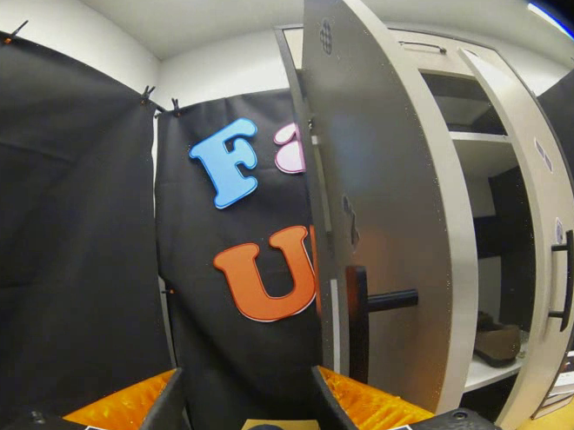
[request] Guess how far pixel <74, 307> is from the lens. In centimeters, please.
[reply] About 55 cm
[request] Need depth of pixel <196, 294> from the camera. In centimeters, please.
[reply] About 97 cm
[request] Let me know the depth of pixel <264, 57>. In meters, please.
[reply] About 1.67 m
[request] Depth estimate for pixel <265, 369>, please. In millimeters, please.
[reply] About 911 mm
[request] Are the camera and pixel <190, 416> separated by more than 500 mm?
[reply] Yes
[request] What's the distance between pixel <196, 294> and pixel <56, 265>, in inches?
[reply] About 22 in
